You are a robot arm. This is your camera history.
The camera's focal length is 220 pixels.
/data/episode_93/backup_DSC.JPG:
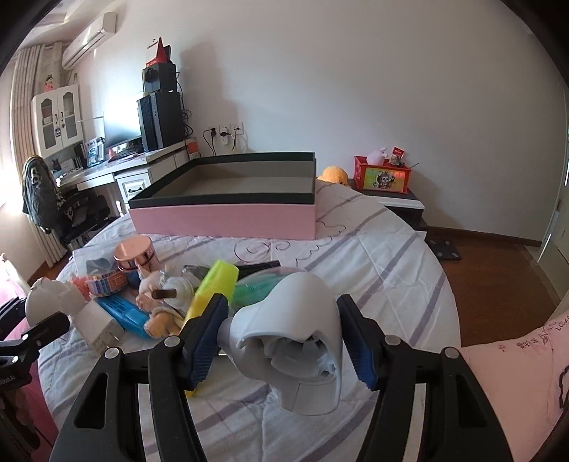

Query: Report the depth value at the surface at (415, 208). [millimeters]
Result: Roughly 1041 millimeters.
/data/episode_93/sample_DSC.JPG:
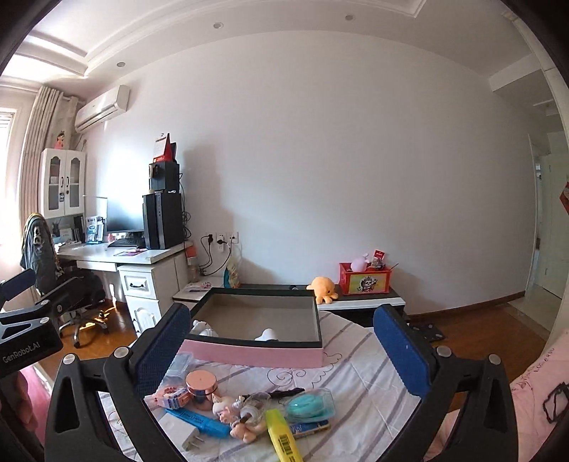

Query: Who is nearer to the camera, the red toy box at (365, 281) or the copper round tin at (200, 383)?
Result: The copper round tin, it seems.
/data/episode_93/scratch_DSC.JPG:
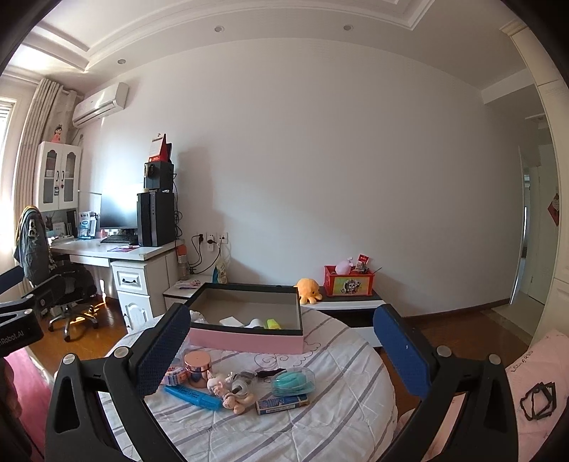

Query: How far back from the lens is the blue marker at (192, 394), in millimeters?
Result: The depth is 257 millimeters.
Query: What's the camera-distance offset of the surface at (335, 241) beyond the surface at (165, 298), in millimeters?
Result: Just about 306 millimeters.
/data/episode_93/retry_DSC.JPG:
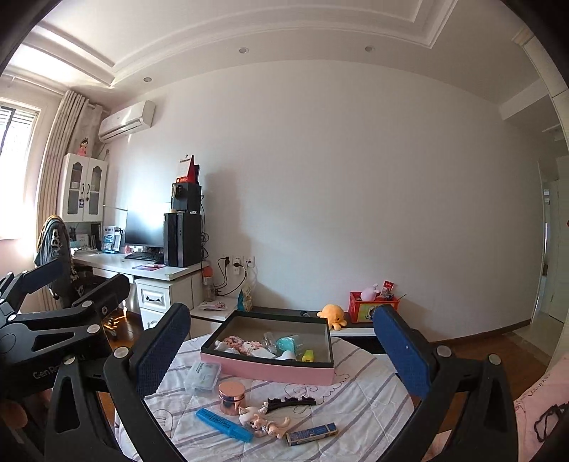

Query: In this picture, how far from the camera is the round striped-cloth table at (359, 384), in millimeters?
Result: Approximately 363 millimeters.
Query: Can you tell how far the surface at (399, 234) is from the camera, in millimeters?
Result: Somewhere near 1492 millimeters.
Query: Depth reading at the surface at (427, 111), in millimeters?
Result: The depth is 1386 millimeters.
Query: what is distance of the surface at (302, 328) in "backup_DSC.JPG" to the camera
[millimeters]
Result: Approximately 72 millimeters.
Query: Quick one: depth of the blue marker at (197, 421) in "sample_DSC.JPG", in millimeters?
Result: Estimated at 203 millimeters.
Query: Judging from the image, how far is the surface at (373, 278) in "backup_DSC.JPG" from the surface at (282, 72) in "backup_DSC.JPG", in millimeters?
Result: Straight line: 1388 millimeters.
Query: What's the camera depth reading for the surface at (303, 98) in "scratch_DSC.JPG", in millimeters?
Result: That's 1449 millimeters.
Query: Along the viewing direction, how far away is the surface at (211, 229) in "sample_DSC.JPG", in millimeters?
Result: Roughly 1575 millimeters.
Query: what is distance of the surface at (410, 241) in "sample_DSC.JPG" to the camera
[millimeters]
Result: The depth is 1480 millimeters.
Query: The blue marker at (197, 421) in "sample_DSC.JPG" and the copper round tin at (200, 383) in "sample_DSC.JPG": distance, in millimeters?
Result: Best guess: 59 millimeters.
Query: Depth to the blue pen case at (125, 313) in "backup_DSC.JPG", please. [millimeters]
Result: Close to 154 millimeters.
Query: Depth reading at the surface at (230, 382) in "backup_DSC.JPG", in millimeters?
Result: Roughly 127 millimeters from the viewpoint.
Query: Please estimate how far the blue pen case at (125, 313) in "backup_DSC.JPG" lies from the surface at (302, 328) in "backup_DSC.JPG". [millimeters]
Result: I get 172 millimeters.
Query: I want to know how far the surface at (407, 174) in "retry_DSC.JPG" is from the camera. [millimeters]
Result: About 1462 millimeters from the camera.
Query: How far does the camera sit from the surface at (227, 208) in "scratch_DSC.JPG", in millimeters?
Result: The surface at (227, 208) in "scratch_DSC.JPG" sits about 1580 millimeters away.
